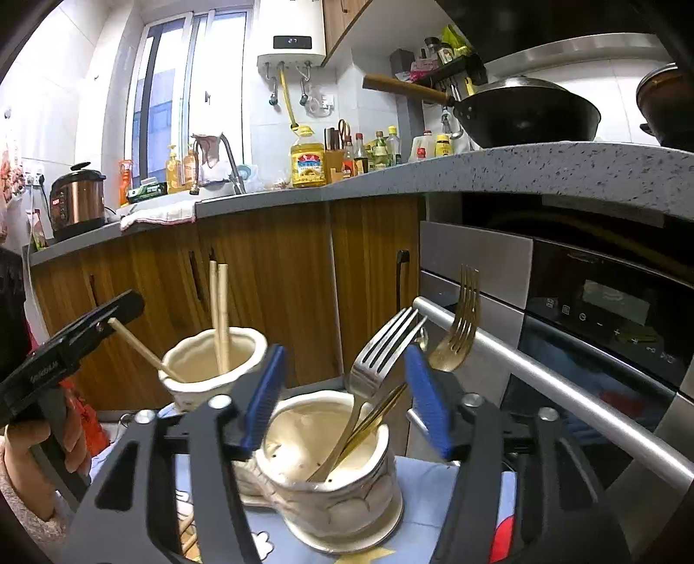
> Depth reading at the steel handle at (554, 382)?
155 millimeters
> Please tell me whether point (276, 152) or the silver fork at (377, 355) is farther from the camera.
point (276, 152)
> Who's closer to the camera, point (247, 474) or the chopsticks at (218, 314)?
point (247, 474)
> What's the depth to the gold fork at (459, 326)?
129 millimeters
